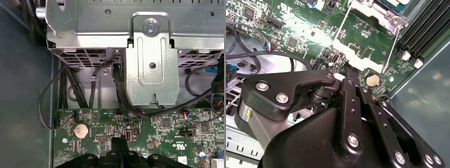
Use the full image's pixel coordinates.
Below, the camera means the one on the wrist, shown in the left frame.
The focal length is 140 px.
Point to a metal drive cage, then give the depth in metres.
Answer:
(147, 52), 0.127 metres

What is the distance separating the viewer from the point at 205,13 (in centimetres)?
13.2

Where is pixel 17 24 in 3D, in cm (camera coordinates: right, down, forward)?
(-8.5, -5.6, 12.5)

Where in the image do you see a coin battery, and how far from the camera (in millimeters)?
(80, 130), 193 millimeters

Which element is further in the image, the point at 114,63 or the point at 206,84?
the point at 206,84

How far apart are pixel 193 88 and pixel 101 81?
0.149m

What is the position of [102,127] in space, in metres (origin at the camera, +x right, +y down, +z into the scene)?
(-0.012, 0.060, 0.200)

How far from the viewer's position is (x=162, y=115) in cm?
19.6

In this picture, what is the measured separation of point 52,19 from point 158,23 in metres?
0.098

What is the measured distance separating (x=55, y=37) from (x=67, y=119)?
0.119 meters

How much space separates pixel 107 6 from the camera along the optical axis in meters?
0.131

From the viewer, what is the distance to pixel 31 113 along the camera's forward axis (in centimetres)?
14.7

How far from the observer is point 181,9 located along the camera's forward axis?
0.431 ft

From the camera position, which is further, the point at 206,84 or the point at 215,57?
the point at 206,84

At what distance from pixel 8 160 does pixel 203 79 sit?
0.270 m

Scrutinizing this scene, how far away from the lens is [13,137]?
0.389ft

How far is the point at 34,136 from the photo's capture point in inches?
6.02

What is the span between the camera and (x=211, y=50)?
138 millimetres

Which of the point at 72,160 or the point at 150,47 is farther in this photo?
the point at 150,47
